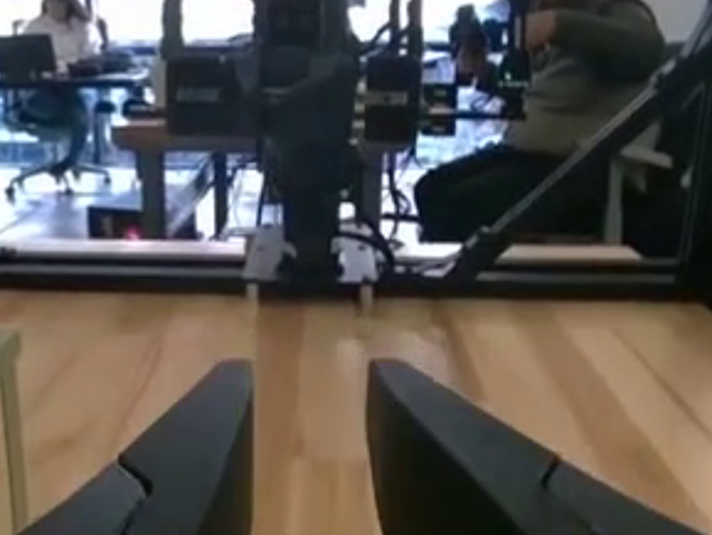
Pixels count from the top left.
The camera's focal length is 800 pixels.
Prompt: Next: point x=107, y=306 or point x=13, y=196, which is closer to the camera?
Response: point x=107, y=306

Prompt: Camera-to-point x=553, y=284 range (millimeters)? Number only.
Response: 784

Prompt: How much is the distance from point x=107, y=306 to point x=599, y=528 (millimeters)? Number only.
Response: 710

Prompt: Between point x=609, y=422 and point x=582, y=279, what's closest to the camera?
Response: point x=609, y=422

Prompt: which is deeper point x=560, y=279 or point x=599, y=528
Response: point x=560, y=279

